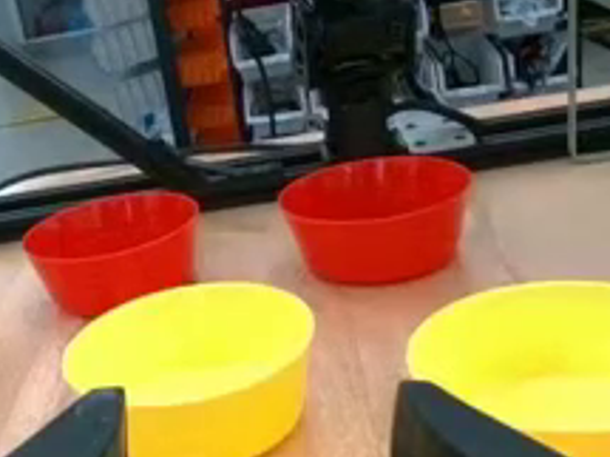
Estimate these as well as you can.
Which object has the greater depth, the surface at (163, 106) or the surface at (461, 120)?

the surface at (163, 106)

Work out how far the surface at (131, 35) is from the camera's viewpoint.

around 2.730 m

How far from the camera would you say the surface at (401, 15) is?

around 0.690 m

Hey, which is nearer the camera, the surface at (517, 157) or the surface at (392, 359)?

the surface at (392, 359)

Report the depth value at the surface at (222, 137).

around 2.736 m

